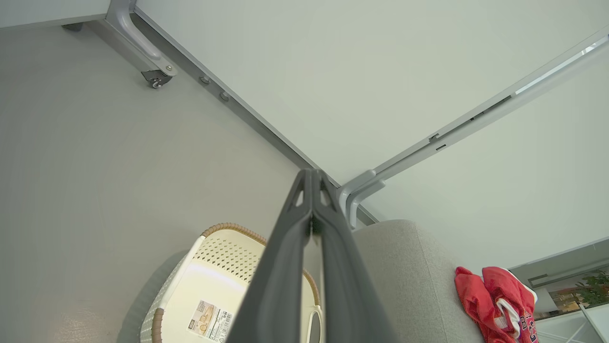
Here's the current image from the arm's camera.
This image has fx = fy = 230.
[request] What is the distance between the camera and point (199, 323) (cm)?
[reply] Approximately 44.0 cm.
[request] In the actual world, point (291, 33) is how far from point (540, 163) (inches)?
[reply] 37.9 in or so.
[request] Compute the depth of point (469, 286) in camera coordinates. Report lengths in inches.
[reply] 20.4 in or so.
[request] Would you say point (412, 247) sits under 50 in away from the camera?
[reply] Yep
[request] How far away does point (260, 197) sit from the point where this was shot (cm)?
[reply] Estimated at 73.0 cm.
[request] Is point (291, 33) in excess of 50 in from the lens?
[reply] Nope
